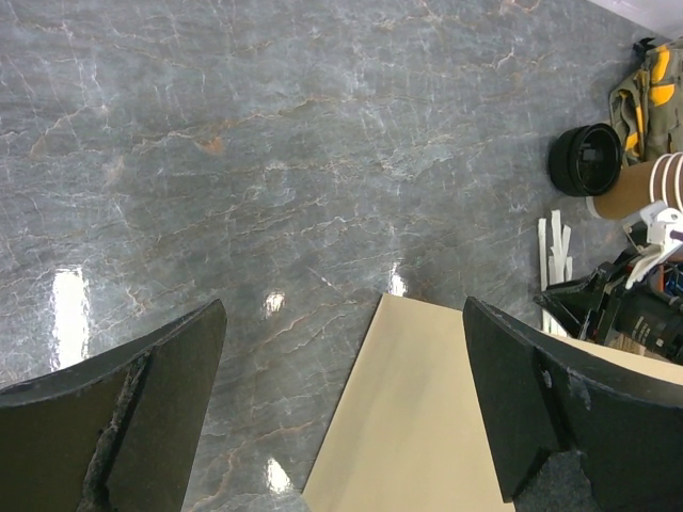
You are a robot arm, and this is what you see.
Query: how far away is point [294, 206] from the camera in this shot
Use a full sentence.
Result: Point [294, 206] sits 15.2 in from the camera.
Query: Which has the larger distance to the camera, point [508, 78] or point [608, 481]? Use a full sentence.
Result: As for point [508, 78] and point [608, 481], the farther away is point [508, 78].
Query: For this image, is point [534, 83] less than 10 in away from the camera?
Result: No
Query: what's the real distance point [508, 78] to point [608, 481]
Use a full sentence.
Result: Taking depth into account, point [508, 78] and point [608, 481] are 21.1 in apart.
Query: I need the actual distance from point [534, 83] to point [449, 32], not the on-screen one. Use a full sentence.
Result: The distance from point [534, 83] to point [449, 32] is 5.7 in.
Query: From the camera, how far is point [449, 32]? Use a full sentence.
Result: Point [449, 32] lies at roughly 18.3 in from the camera.
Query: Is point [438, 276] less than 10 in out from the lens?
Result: No
